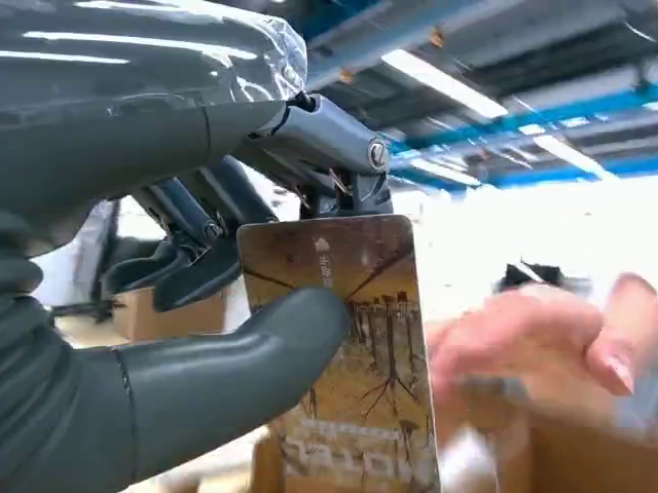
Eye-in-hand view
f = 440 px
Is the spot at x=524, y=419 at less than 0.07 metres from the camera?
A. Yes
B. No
B

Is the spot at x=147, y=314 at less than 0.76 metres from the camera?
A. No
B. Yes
A

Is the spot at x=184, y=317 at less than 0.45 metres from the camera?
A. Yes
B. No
B

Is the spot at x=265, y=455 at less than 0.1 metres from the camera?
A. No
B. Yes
A

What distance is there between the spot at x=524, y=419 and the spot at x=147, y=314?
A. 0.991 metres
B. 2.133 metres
A

